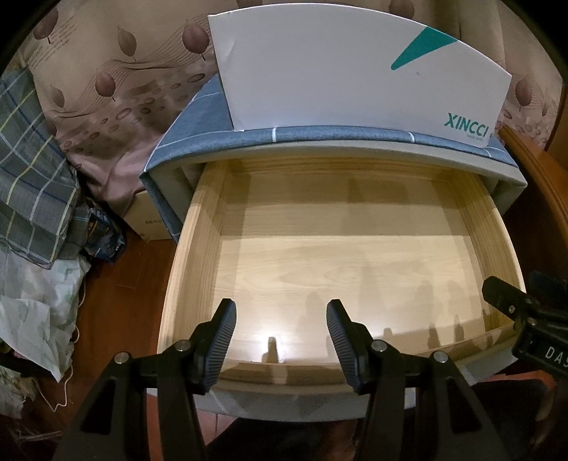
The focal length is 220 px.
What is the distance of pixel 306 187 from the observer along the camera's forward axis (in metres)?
0.328

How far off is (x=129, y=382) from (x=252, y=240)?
244 millimetres

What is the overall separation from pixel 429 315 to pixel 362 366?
0.221 metres

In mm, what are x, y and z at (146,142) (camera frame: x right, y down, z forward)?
(-410, -311, 521)

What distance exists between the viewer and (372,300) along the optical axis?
0.237 meters

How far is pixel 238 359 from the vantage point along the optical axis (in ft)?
0.712

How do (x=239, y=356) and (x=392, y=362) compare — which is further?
(x=239, y=356)

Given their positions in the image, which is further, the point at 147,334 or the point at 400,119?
the point at 147,334

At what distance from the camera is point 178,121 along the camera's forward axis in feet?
0.713

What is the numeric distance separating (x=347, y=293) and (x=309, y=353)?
8.2 centimetres

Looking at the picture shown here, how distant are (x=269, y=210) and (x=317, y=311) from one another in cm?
15.5

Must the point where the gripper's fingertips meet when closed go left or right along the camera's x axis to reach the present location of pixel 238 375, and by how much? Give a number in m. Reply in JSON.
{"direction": "left", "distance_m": 0.032}

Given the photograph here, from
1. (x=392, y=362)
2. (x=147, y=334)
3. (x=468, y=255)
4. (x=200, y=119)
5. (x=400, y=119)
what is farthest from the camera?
(x=147, y=334)

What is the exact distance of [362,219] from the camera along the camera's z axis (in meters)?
0.293

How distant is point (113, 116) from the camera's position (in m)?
0.403

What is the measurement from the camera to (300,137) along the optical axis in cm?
16.7

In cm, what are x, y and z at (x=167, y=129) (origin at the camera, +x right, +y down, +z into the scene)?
(-32.9, -33.3, 50.6)

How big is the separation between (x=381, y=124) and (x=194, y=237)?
217 mm

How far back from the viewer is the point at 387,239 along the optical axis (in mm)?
275

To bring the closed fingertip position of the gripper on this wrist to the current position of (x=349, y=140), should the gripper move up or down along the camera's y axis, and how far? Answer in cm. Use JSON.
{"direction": "up", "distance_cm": 12.4}

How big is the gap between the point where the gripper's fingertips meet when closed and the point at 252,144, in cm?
12.8

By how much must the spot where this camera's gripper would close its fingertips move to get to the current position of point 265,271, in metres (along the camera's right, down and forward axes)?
(-0.019, -0.001, 0.136)

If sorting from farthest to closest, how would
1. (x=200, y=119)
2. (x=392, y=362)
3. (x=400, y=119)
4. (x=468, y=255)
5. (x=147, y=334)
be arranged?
(x=147, y=334) > (x=468, y=255) > (x=200, y=119) > (x=400, y=119) > (x=392, y=362)

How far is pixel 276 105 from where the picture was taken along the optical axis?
160 mm

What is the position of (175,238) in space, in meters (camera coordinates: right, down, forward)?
(-0.153, -0.009, 0.293)

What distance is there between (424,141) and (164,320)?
0.960 ft

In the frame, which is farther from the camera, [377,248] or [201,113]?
[377,248]
